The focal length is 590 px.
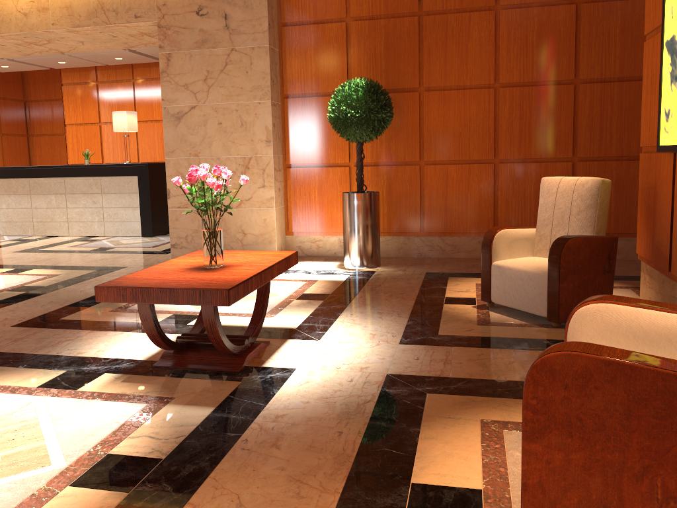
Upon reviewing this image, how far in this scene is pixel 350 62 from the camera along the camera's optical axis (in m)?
6.57

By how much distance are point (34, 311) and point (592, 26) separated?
5.84m

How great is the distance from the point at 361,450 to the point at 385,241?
4.54m

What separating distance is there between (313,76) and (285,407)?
15.5 feet

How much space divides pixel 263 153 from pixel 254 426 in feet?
14.5

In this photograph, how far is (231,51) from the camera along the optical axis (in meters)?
6.51

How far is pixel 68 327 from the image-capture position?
415 centimetres

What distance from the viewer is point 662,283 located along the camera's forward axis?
397 centimetres

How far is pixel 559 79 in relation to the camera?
6100 mm

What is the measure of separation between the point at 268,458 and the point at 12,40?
728 cm

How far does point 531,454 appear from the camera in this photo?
67.2 inches

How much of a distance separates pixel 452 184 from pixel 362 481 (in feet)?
15.6

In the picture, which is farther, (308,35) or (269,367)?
(308,35)

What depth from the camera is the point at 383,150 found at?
6.59m

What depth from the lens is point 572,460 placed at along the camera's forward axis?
5.40 feet

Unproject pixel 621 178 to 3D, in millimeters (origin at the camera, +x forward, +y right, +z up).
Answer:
(6088, 2937, 543)

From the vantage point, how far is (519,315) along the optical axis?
4.18 meters

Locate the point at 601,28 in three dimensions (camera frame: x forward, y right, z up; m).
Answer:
(5.96, 2.68, 2.05)

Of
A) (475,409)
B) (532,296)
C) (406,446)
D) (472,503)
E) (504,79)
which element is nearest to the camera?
(472,503)

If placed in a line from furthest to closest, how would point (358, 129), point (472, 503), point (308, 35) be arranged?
point (308, 35) > point (358, 129) > point (472, 503)

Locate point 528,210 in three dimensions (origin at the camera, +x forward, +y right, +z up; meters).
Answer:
(6.33, 2.05, 0.21)

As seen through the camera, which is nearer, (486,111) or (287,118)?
(486,111)

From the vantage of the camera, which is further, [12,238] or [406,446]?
[12,238]
